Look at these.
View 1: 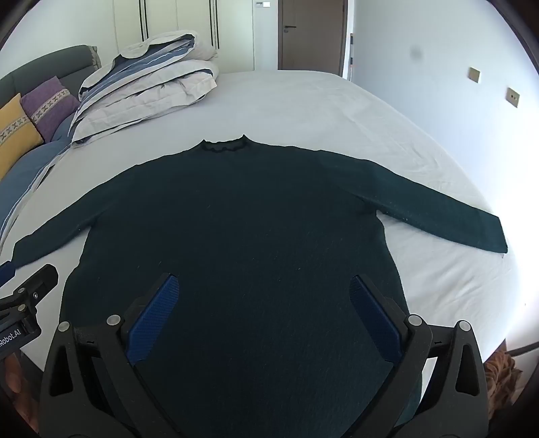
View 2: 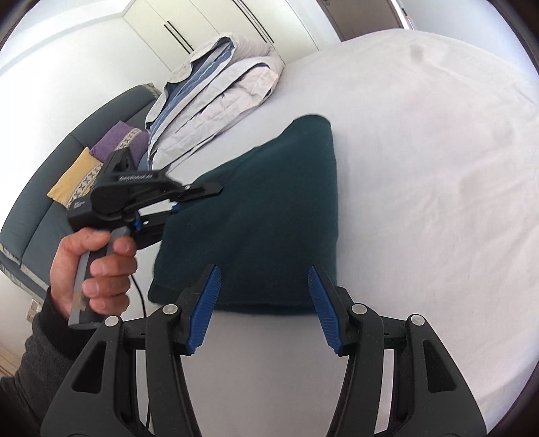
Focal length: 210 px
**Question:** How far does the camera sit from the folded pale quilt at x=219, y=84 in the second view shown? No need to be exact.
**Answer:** ~0.65 m

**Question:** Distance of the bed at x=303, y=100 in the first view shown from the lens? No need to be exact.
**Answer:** ~0.70 m

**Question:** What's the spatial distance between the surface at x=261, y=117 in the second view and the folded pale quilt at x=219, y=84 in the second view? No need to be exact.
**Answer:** ~0.26 m

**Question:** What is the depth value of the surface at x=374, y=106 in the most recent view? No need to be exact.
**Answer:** ~0.31 m

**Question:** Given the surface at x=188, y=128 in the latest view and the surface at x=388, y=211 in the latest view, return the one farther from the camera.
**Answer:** the surface at x=188, y=128 in the latest view

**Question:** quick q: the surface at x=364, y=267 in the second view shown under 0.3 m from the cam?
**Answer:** yes

